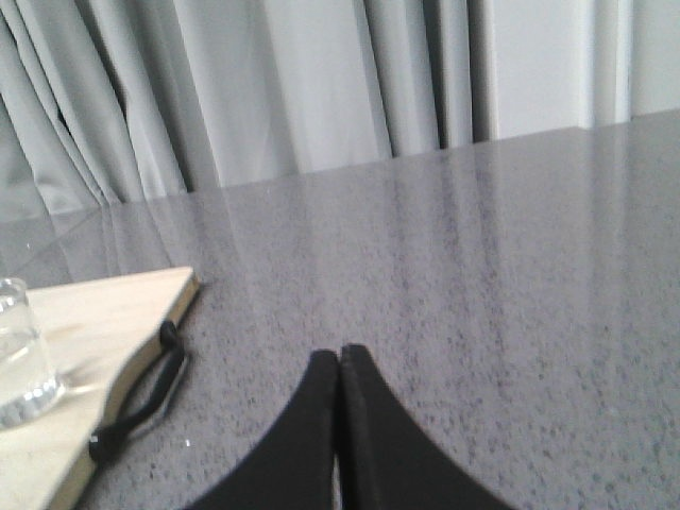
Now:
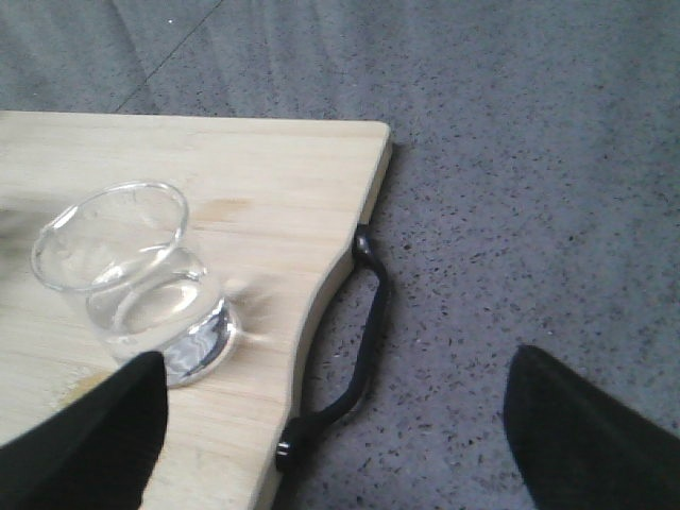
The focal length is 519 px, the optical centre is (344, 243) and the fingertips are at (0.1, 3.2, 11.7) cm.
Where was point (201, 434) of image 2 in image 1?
[32, 444]
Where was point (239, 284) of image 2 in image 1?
[69, 366]
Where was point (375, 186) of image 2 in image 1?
[182, 302]
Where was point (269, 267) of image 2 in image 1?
[93, 353]
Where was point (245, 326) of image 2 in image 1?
[71, 386]
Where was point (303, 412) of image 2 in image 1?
[113, 425]
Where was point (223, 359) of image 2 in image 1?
[53, 406]
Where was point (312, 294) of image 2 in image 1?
[125, 360]
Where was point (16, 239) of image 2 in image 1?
out of view
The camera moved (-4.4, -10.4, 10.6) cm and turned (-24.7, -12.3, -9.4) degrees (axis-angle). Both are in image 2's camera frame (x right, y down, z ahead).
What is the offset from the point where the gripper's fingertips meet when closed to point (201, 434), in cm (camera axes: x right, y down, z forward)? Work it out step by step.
Same point in image 1: (32, 444)
Lens distortion: small
Without the rotation = (32, 444) rotated by (24.7, 12.3, 9.4) degrees = (172, 167)
Parallax in y = 167 - 434 = -267 px
Pixels from centre = 167 - 243 = -76 px
Depth = (focal length * move down - pixels from centre * move ahead) / parallax = (519 * (-10.4) - (-76) * 10.6) / (-267) = (-5397.6 - (-805.6)) / (-267) = -4592 / (-267) = 17.2 cm
Right of the camera = (x - centre x) * depth / focal length = (201 - 344) * 17.2 / 519 = -4.7 cm
Down from the camera = (y - centre y) * depth / focal length = (434 - 243) * 17.2 / 519 = 6.3 cm
From the fingertips = (right, down, depth) - fingertips = (-4.7, 6.3, 17.2) - (0.1, 3.2, 11.7) = (-4.8, 3.1, 5.5) cm
Between the fingers? no
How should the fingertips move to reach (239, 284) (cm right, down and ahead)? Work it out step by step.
Same point in image 1: (69, 366)
Lens distortion: small
Without the rotation = (69, 366) rotated by (24.7, 12.3, 9.4) degrees = (201, 103)
Parallax in y = 103 - 284 = -181 px
Pixels from centre = 103 - 243 = -140 px
Depth = (focal length * move down - pixels from centre * move ahead) / parallax = (519 * (-10.4) - (-140) * 10.6) / (-181) = (-5397.6 - (-1484)) / (-181) = -3913.6 / (-181) = 21.6 cm
Right of the camera = (x - centre x) * depth / focal length = (239 - 344) * 21.6 / 519 = -4.4 cm
Down from the camera = (y - centre y) * depth / focal length = (284 - 243) * 21.6 / 519 = 1.7 cm
From the fingertips = (right, down, depth) - fingertips = (-4.4, 1.7, 21.6) - (0.1, 3.2, 11.7) = (-4.5, -1.5, 9.9) cm
Between the fingers? no
